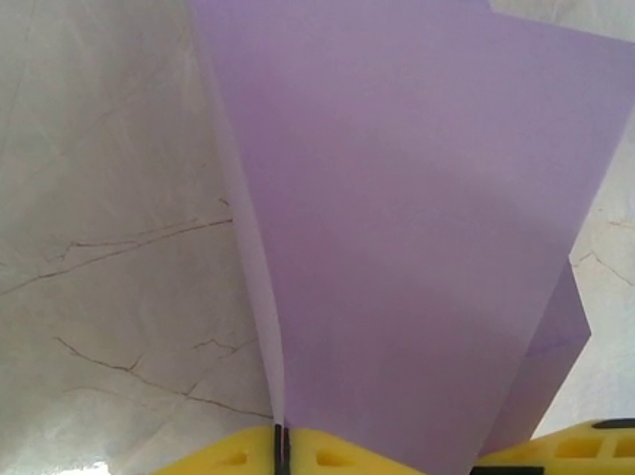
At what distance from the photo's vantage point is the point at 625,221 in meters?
0.256

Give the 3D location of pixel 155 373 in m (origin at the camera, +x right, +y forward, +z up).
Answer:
(-0.033, 0.113, -0.027)

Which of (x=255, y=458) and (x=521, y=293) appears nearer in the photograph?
(x=255, y=458)

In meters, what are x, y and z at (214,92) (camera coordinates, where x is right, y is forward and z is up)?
(-0.021, 0.117, 0.030)

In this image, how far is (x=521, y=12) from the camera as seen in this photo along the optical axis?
187 millimetres

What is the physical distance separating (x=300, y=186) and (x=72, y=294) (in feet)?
0.174

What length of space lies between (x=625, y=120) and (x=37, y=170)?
9.07 inches

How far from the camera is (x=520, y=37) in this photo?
0.188 metres

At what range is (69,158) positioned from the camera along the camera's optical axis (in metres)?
0.098

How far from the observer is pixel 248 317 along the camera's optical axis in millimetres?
128

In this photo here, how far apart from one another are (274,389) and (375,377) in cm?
2.6

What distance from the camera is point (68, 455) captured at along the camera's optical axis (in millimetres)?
103

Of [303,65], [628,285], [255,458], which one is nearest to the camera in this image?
[255,458]

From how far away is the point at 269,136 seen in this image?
0.404 ft

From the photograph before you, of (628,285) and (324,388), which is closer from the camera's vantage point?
(324,388)

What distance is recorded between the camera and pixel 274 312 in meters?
0.130

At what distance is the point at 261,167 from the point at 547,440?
0.101 meters

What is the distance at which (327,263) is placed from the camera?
13.2 cm

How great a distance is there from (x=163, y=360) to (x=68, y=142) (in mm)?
46

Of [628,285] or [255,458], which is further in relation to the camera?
[628,285]

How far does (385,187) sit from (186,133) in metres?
0.051

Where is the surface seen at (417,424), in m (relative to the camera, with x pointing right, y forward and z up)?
(0.026, 0.148, -0.048)

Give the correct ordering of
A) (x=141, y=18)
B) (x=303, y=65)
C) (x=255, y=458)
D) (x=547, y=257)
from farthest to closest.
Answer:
(x=547, y=257) > (x=303, y=65) > (x=141, y=18) > (x=255, y=458)
